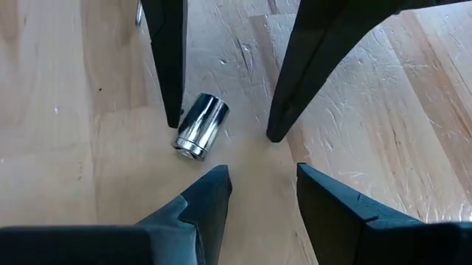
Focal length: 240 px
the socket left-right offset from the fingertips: 2.8 cm left
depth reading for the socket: 10.3 cm
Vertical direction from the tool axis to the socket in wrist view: up
